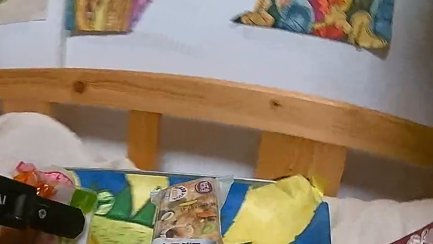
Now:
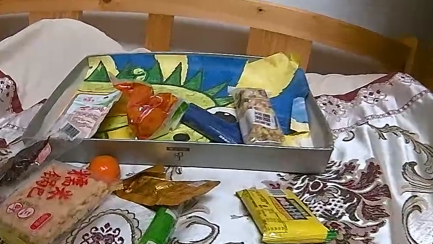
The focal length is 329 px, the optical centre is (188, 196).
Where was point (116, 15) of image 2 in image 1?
[94, 108]
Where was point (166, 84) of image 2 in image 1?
[134, 221]
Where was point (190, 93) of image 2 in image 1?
hidden
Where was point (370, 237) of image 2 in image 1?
out of view
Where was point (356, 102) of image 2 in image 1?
out of view
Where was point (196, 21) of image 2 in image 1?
[191, 120]
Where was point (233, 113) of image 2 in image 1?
out of view
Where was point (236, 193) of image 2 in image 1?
out of view
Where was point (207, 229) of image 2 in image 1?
out of view
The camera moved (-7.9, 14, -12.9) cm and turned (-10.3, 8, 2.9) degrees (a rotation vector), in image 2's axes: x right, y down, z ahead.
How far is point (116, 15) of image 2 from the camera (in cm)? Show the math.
In image 1: (94, 108)
Lens distortion: too large to triangulate
Depth by eye ~ 54.7 cm
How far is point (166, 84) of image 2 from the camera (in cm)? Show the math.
In image 1: (134, 221)
Lens distortion: too large to triangulate
Depth by eye ~ 49.0 cm
